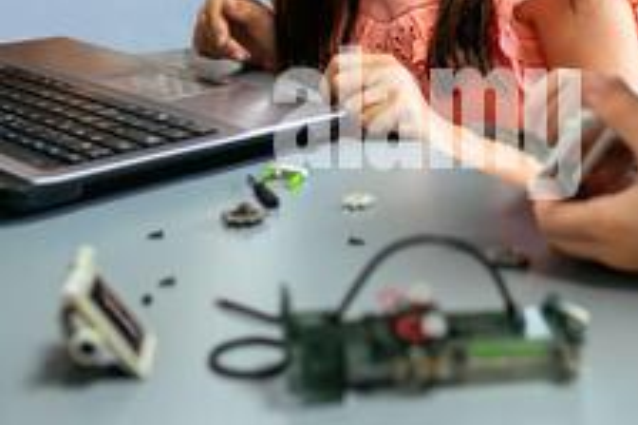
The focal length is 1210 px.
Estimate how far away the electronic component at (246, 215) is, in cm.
66.3
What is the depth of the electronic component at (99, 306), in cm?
48.2
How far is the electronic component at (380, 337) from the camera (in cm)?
46.9
